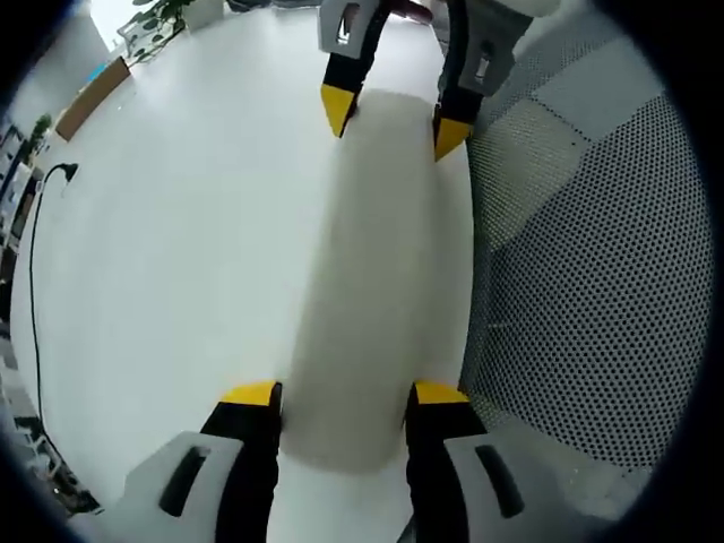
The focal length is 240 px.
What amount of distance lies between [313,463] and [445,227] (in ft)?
0.508

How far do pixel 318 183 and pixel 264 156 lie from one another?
5.3 centimetres

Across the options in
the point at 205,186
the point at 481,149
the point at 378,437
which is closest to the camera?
the point at 378,437

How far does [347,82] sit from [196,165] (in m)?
0.141

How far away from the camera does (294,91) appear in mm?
178

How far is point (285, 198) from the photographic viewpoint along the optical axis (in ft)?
0.483

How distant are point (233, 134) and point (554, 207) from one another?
0.842 ft

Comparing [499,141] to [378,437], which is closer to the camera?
[378,437]

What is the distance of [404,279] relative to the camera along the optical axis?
102 mm

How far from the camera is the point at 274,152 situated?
0.157 m

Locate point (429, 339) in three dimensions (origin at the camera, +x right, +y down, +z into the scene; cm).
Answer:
(4.3, 3.9, 13.0)

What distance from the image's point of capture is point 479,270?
15.7 cm

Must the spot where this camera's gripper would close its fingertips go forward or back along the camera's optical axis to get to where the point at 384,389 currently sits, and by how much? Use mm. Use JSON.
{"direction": "back", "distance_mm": 32}

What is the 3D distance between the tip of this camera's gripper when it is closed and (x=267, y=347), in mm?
48

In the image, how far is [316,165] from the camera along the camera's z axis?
0.154 metres

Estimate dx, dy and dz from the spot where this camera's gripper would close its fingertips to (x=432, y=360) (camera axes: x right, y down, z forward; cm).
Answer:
(4.8, 0.0, 0.3)

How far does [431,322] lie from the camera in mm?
132

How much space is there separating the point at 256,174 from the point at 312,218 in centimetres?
5.9

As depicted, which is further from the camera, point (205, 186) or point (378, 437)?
point (205, 186)

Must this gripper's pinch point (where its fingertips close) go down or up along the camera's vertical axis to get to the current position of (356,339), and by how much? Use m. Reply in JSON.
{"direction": "up", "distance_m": 0.023}

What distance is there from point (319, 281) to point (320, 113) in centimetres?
15.2

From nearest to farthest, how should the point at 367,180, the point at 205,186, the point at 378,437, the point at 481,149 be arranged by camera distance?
the point at 378,437 → the point at 367,180 → the point at 205,186 → the point at 481,149

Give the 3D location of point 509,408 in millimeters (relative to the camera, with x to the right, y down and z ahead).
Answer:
(101, 89, 113)

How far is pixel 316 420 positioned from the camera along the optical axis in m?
0.088

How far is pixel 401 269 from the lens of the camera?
0.103 metres

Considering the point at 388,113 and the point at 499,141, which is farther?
the point at 499,141

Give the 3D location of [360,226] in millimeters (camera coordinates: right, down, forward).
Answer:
(2, -21, 107)
